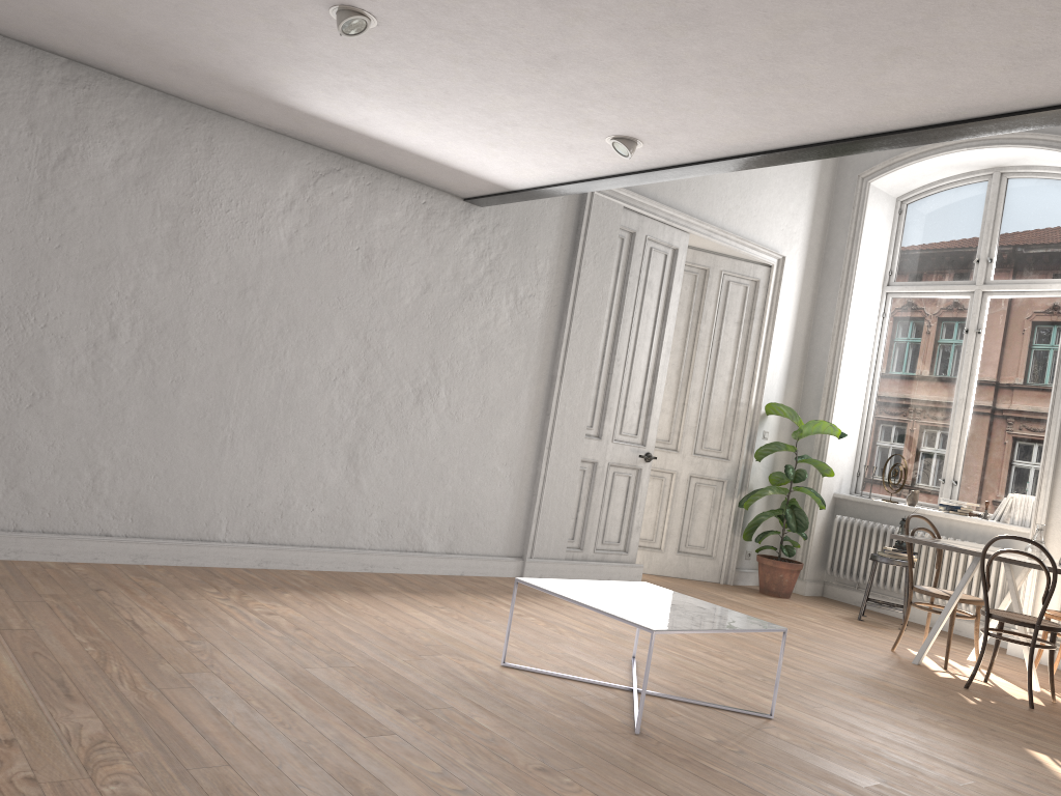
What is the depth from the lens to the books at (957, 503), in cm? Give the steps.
Edge pixels: (938, 502), (980, 504)
Physical size across the line of sight ≈ 34.7 cm
Apparent size = √((980 - 938)² + (504 - 502)²) = 42 px
Focal length ≈ 920 px
Depth = focal length × physical size / apparent size = 920 × 34.7 / 42 = 760.1 cm
